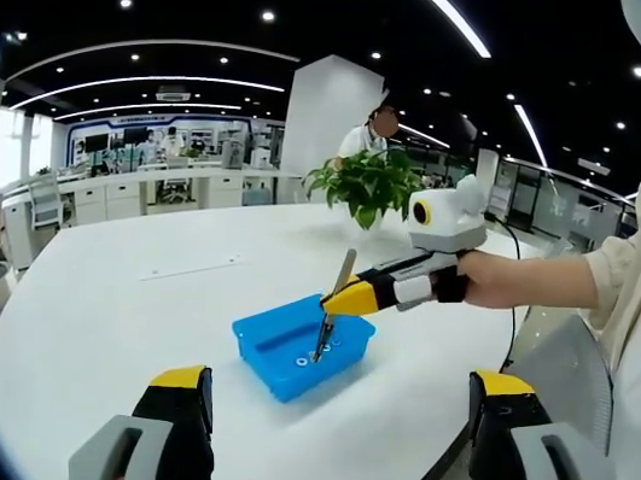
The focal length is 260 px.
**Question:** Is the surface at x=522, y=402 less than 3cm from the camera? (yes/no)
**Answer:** No.

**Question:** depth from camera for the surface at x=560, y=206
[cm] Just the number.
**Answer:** 334.8

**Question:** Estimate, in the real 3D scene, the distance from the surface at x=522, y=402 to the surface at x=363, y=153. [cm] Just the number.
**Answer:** 83.3

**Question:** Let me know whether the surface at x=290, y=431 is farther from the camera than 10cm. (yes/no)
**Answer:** Yes.

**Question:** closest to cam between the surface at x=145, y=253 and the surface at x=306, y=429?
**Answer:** surface at x=306, y=429

